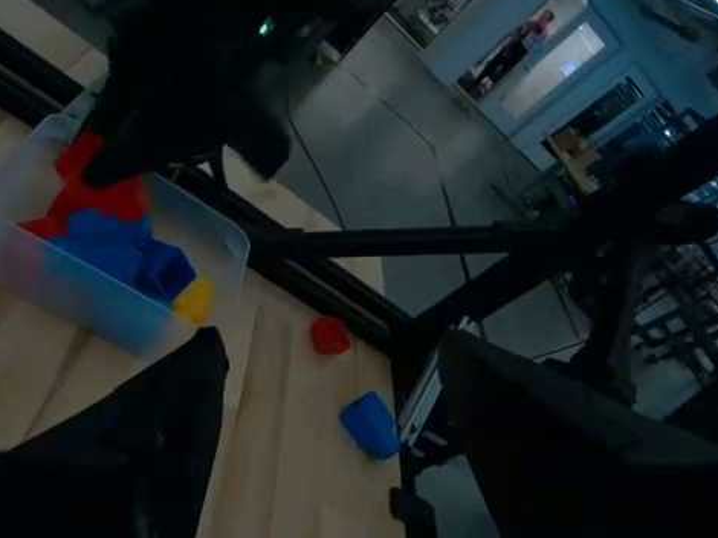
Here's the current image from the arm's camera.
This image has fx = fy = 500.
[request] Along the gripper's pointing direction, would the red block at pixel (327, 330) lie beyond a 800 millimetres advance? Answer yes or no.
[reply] No
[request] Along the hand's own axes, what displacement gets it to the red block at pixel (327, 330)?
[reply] 26 millimetres to the right, 185 millimetres down, 371 millimetres forward
